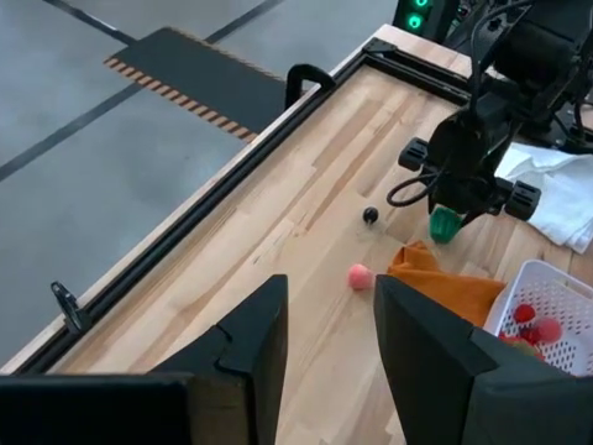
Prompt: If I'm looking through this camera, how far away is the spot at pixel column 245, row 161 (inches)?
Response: ~26.4 inches.

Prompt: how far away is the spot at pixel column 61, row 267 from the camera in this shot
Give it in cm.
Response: ~149.4 centimetres.

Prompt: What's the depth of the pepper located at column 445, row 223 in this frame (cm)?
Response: ~58.3 centimetres.

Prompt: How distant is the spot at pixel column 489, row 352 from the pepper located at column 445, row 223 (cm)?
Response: ~55.1 centimetres.

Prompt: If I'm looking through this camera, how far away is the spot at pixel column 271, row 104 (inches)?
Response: ~83.6 inches.

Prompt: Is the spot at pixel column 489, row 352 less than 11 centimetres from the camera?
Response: Yes.

